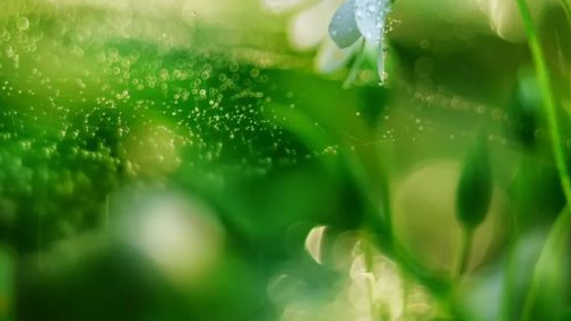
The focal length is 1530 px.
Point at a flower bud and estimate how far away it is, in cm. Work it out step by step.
Location: (475, 187)
Opposite edges: (468, 227), (482, 137)
Size in pixels = √((482 − 468)² + (227 − 137)²) = 91 px
Physical size ≈ 1.1 cm
Depth = focal length × physical size ÷ size in pixels = 1530 × 1.1 ÷ 91 = 18.5 cm
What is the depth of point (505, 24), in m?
0.205
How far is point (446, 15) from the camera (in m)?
0.203
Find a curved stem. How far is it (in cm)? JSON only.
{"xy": [533, 49], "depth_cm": 19.6}
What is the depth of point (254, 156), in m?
0.193
